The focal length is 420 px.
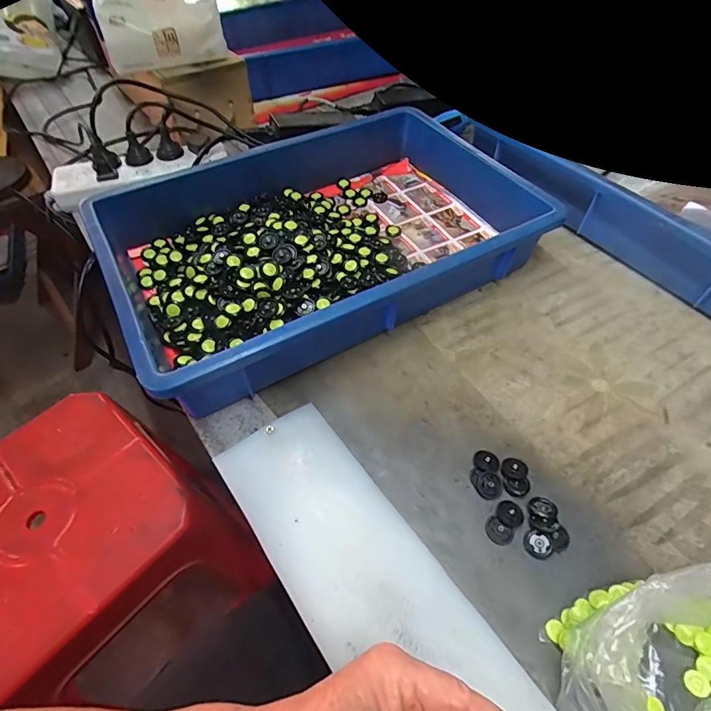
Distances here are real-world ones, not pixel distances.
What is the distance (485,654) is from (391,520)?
9.8cm

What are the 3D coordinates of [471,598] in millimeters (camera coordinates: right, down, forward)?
(78, 164, 282)

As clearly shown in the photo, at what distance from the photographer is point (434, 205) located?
0.538 metres

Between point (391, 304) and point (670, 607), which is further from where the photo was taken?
point (391, 304)

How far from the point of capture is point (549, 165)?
48.6 cm

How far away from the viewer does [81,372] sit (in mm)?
1121

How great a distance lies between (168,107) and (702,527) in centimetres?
70.1

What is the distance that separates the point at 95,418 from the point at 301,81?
0.642 metres

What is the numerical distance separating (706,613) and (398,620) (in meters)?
0.178

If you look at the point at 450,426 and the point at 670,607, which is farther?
the point at 450,426

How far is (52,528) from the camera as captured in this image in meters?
0.471

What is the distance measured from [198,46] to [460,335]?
51.0 cm

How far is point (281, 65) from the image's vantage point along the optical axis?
2.251 feet

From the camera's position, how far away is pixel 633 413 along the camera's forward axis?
1.217 feet

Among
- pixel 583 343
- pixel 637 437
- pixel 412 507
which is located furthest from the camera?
pixel 583 343

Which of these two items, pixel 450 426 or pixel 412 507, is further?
pixel 450 426

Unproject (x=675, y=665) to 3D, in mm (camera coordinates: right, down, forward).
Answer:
(200, 194, 261)

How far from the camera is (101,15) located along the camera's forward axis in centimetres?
49.3

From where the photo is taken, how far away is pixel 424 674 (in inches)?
7.68

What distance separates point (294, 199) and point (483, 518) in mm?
411

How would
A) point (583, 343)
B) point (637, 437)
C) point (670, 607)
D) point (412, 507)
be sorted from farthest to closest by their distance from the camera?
1. point (583, 343)
2. point (637, 437)
3. point (412, 507)
4. point (670, 607)

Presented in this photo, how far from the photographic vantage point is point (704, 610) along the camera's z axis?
0.242m

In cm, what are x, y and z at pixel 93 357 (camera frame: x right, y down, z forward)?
(-69.5, 0.4, 111.0)
